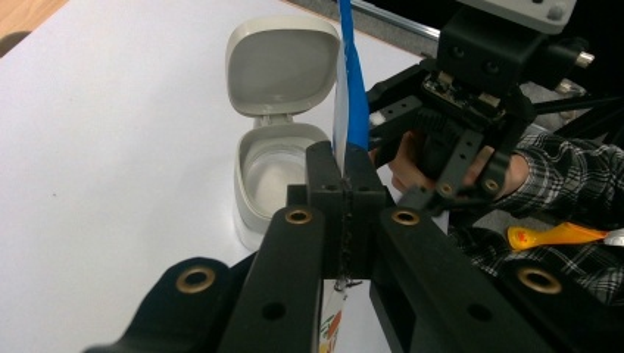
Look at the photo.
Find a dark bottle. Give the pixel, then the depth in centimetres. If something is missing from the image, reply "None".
None
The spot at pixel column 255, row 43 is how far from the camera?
18.2 centimeters
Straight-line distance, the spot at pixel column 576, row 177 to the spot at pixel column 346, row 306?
25.3 centimeters
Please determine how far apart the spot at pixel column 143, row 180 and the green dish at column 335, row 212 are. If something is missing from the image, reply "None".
None
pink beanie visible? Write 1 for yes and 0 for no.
0
